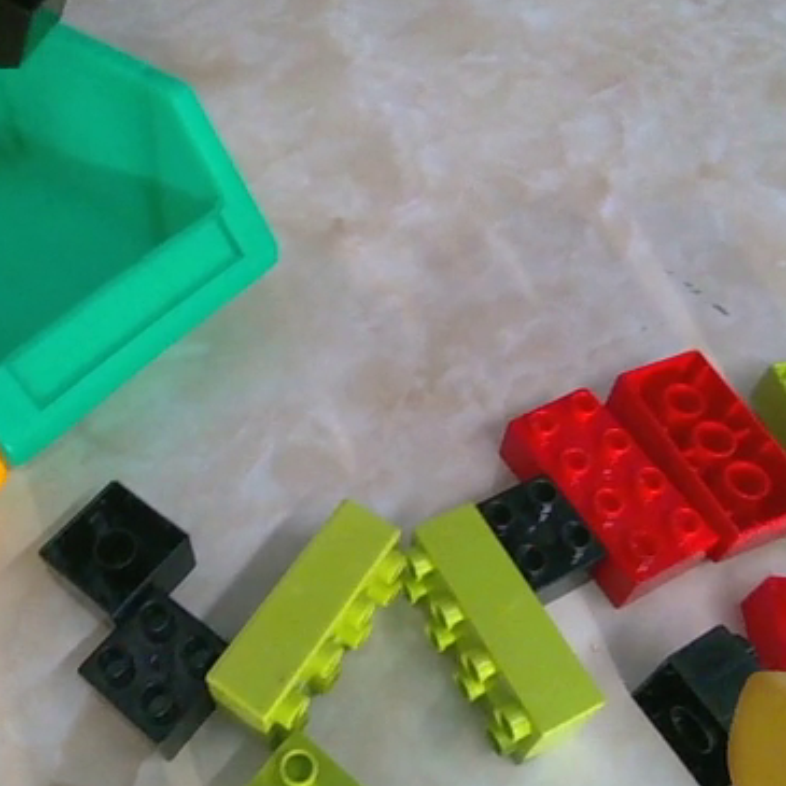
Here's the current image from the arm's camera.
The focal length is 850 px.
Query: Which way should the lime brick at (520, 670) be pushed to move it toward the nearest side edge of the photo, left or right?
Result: right
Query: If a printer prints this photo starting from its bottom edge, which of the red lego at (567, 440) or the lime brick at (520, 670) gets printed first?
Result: the lime brick
